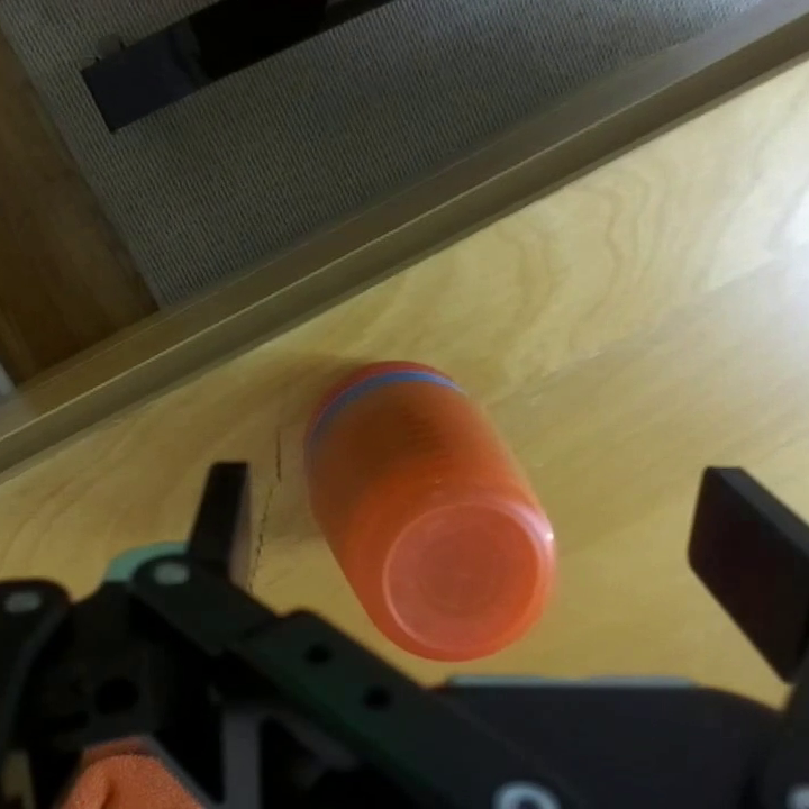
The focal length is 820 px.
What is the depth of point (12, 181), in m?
1.066
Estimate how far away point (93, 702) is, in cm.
11.2
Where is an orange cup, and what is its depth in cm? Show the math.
Position in the image: (434, 528)
Edges: (337, 562), (514, 461)
Apparent span = √((514 - 337)² + (562 - 461)²) = 204 px
Actual span ≈ 6.2 cm
Depth = focal length × actual span / apparent span = 820 × 6.2 / 204 = 24.9 cm
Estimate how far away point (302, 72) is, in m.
1.037
